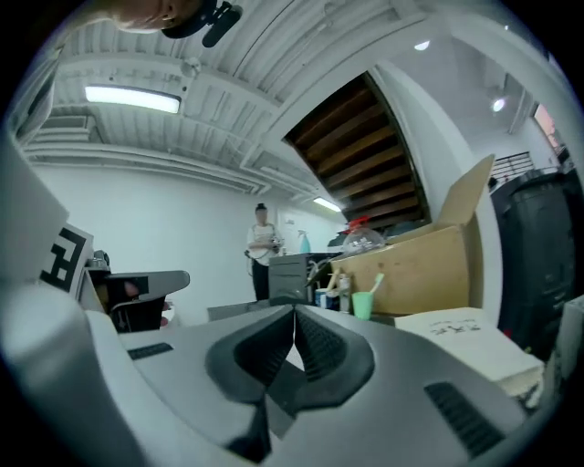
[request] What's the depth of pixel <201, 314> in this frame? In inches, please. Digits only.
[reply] 68
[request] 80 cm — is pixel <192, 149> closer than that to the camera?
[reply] no
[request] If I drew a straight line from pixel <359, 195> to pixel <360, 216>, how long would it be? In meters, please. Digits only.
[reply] 0.44
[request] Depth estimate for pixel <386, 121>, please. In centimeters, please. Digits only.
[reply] 115
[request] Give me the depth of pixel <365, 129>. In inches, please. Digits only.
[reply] 52
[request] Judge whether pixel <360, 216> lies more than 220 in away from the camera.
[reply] no
